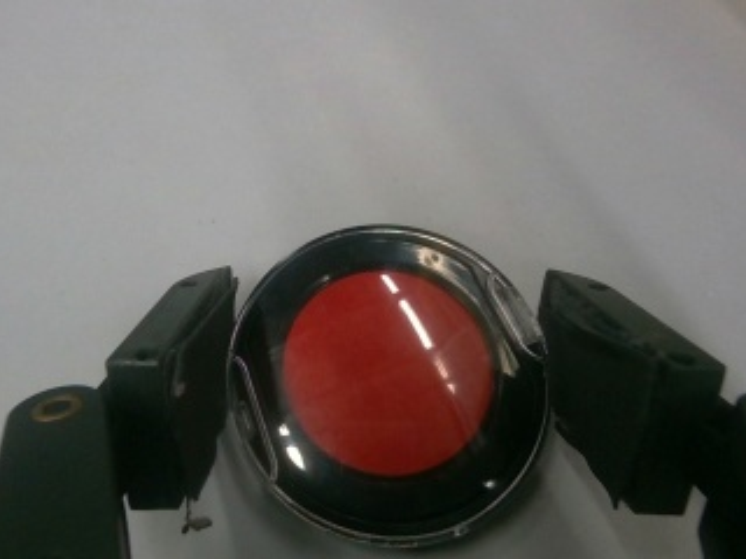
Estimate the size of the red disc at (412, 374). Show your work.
Actual span ≈ 3.3 cm
Endpoints: (285, 374), (490, 374)
Span in the image = 490 - 285 = 205 px
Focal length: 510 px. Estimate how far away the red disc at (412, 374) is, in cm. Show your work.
Distance = focal length * actual span / span in the image = 510 * 3.3 / 205 = 8.2 cm
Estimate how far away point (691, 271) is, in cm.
11.4
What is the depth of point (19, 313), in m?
0.110
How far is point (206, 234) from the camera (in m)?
0.119
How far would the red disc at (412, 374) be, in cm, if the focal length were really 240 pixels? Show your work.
Distance = focal length * actual span / span in the image = 240 * 3.3 / 205 = 3.9 cm
